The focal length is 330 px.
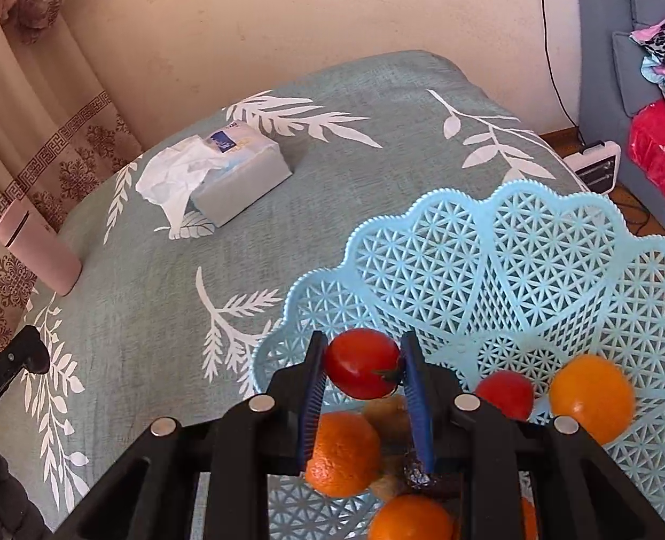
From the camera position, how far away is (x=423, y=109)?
1.020 feet

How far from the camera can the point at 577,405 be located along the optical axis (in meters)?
0.10

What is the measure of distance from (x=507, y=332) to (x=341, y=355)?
0.10 metres

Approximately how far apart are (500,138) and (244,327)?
0.860ft

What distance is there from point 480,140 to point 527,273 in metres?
0.16

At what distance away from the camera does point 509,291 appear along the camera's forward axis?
15.6 centimetres

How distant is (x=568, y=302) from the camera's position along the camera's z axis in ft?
0.44

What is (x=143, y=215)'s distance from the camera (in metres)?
0.39

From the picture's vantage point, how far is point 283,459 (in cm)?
6.4

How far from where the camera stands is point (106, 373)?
0.842ft

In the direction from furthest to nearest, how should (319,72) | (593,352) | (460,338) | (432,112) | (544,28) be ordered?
1. (544,28)
2. (319,72)
3. (432,112)
4. (460,338)
5. (593,352)

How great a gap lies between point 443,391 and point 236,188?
266mm

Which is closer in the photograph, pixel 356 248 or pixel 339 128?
pixel 356 248

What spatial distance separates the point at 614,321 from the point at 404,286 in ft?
0.38

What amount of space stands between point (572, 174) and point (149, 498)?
0.946 feet

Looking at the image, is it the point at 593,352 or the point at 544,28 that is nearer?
the point at 593,352

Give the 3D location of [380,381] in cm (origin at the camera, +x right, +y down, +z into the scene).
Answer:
(1.5, 3.6, 10.2)

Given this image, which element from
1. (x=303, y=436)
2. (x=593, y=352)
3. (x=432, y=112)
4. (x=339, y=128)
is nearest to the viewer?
(x=303, y=436)

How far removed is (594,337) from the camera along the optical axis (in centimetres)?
12.2

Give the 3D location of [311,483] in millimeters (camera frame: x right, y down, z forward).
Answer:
(-11, 90, 117)

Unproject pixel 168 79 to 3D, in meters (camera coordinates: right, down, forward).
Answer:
(-0.542, -0.600, 0.831)

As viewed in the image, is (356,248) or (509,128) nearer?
(356,248)

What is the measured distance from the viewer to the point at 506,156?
228 millimetres
